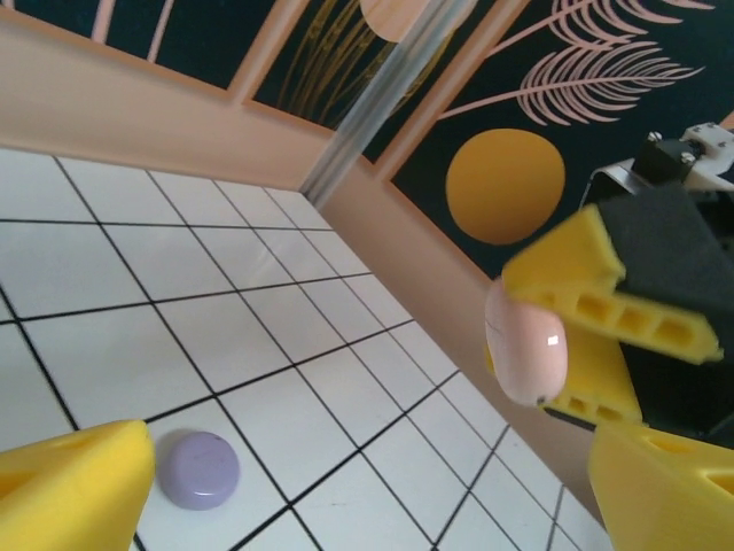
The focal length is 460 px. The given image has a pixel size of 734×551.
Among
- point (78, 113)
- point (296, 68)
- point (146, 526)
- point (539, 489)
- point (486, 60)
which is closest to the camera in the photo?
point (146, 526)

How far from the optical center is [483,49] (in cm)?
69.4

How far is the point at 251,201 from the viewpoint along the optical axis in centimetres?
64.6

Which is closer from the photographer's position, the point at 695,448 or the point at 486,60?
the point at 695,448

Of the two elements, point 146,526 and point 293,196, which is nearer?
point 146,526

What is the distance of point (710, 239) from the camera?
5.47 inches

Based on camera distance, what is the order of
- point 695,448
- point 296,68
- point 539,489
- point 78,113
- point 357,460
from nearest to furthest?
point 695,448 < point 357,460 < point 78,113 < point 539,489 < point 296,68

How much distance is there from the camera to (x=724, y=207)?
0.159 meters

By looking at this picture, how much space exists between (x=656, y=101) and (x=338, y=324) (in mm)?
505

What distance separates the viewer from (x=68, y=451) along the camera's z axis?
0.074 meters

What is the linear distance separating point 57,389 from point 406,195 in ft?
1.956

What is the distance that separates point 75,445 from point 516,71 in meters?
0.738

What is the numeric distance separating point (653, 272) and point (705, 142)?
0.118m

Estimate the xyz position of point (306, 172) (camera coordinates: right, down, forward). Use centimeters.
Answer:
(-10.4, -18.9, 81.6)

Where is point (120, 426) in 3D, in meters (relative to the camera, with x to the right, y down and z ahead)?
(-0.047, 0.028, 0.086)

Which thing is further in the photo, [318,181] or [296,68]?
[318,181]

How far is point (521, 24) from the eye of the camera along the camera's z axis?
0.664 metres

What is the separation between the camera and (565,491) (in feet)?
1.942

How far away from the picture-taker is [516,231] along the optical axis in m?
0.690

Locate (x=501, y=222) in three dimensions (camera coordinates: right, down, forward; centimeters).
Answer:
(21.1, -8.6, 69.9)

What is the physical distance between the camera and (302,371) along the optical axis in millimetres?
442

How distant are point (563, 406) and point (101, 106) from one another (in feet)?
1.692

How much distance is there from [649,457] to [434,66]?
2.499ft
